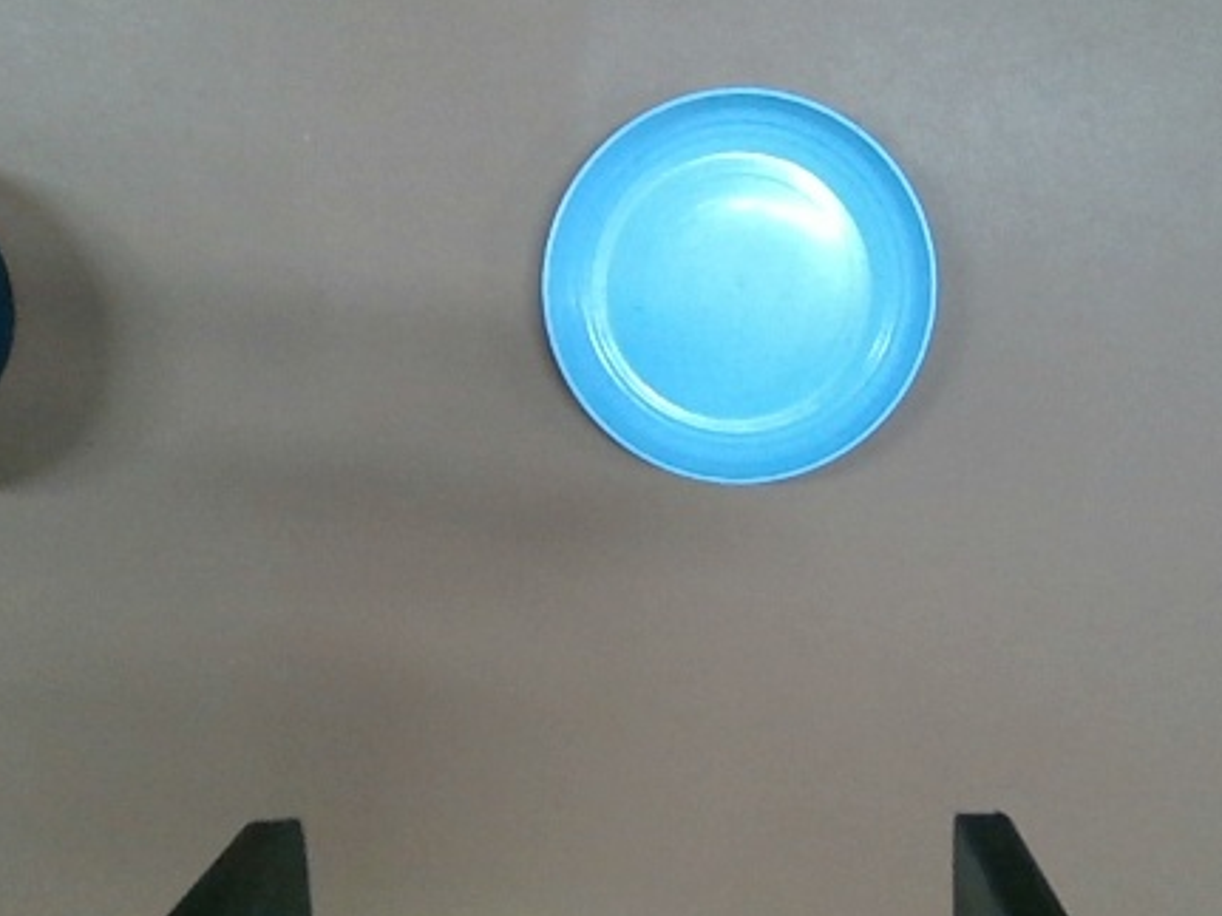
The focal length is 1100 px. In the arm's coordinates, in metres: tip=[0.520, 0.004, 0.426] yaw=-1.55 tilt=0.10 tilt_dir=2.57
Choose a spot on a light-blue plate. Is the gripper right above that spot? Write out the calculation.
Light-blue plate: pixel (738, 287)
Going straight down, the gripper lands at: (718, 391)
Offset right in the picture ~ 0.010 m
Offset up in the picture ~ 0.054 m
Picture right, in the arm's axes = (cos(yaw), sin(yaw)) = (cos(-1.55), sin(-1.55)) = (0.021, -1.000)
Picture up, in the arm's axes = (-sin(yaw), cos(yaw)) = (1.000, 0.021)
Move = offset right * picture right + offset up * picture up = 0.010 * (0.021, -1.000) + 0.054 * (1.000, 0.021) = (0.054, -0.009) m
Target = tip + move = (0.520, 0.004) + (0.054, -0.009) = (0.574, -0.005) m
Length of the move = sqrt(0.054**2 + (-0.009)**2) = 0.055 m
Lined up (within 0.02 m)? 0.055 >= 0.02, so no
